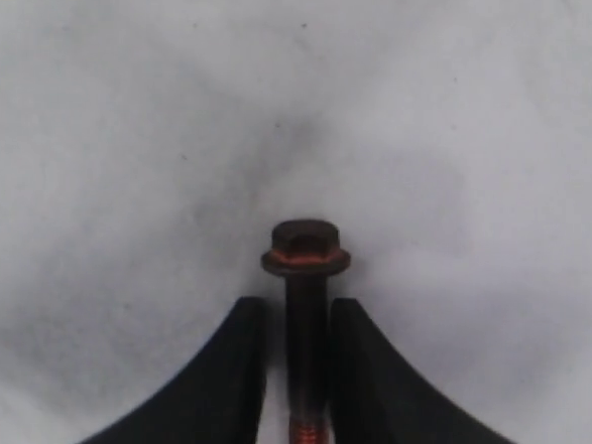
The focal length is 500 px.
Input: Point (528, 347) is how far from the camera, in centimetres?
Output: Approximately 14 cm
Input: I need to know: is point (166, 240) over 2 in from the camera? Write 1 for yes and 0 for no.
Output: 1
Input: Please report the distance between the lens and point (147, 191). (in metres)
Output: Approximately 0.11 m
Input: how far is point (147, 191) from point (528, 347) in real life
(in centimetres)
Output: Approximately 11 cm
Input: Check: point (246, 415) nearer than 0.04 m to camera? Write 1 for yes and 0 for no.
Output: 0
